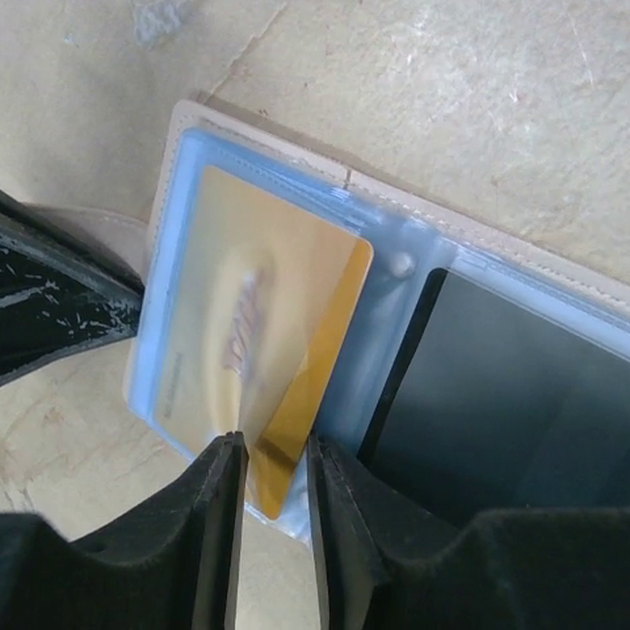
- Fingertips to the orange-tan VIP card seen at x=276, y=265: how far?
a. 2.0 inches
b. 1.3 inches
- a
